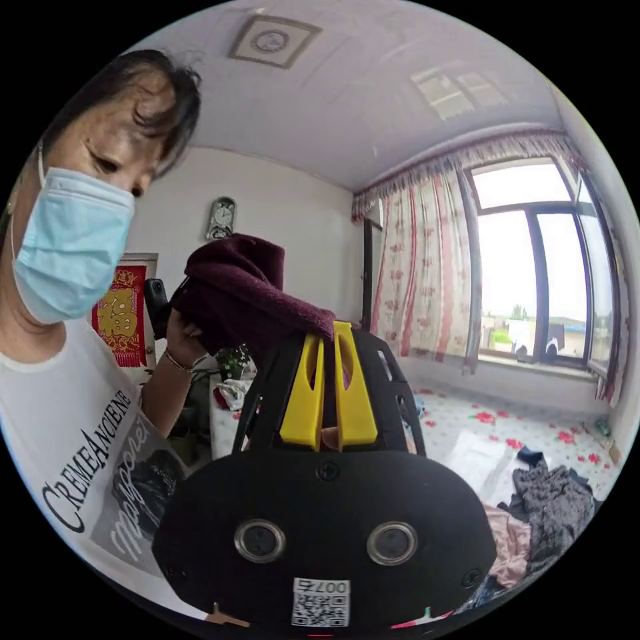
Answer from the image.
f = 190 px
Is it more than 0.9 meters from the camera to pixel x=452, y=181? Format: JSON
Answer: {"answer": true}
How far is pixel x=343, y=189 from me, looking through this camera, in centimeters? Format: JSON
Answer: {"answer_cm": 240.6}
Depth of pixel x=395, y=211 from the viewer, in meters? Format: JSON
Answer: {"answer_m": 2.010}
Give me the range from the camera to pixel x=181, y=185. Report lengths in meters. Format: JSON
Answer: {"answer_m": 1.477}
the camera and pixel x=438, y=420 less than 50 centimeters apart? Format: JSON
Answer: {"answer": false}
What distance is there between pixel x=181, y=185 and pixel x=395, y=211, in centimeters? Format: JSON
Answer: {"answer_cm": 269.3}
